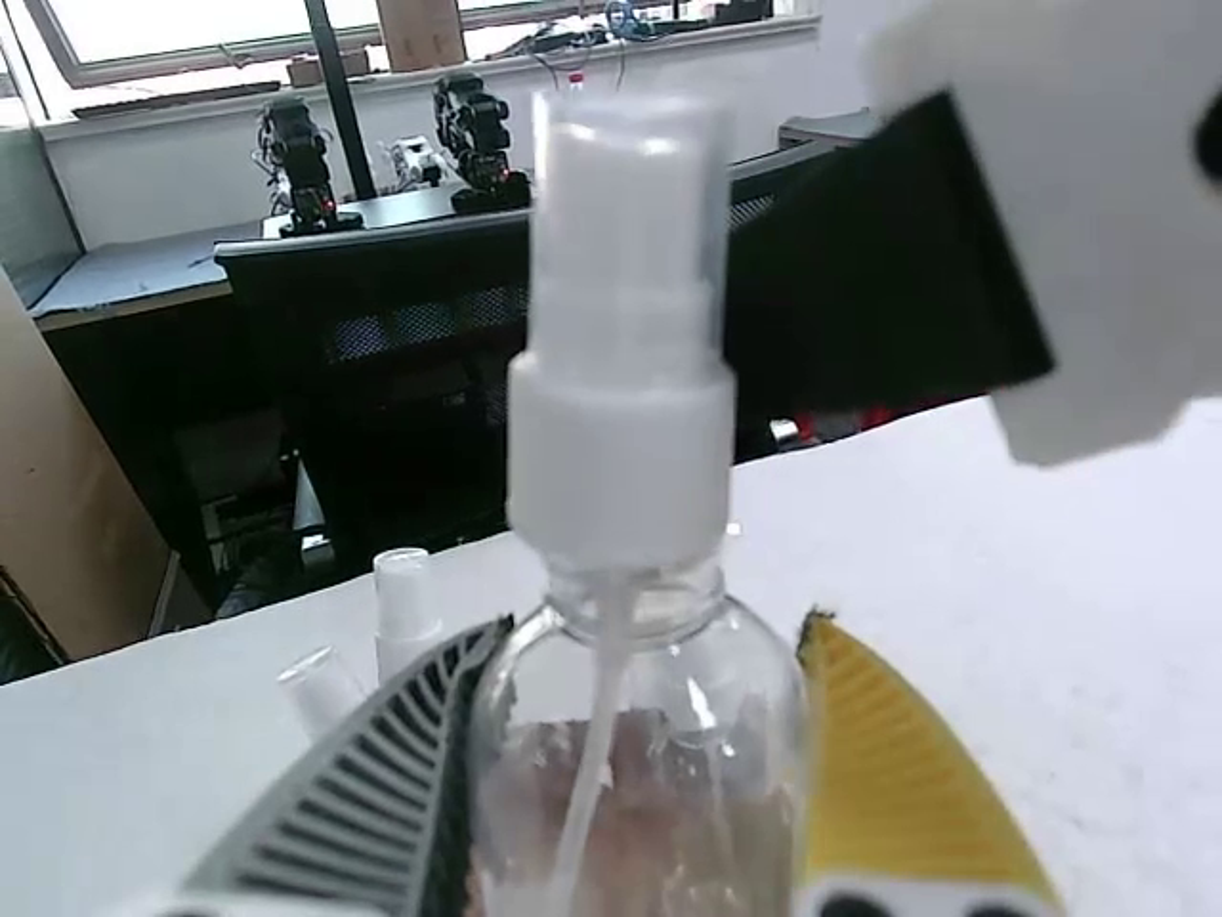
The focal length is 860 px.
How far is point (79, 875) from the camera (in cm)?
31.9
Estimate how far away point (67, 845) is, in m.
0.329
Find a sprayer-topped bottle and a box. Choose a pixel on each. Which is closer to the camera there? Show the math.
Sprayer-topped bottle: at (638, 749), depth: about 12.0 cm
Box: at (426, 46), depth: about 177.8 cm
Comparison: 12.0 < 177.8
Closer: sprayer-topped bottle
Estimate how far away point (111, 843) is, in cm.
33.0
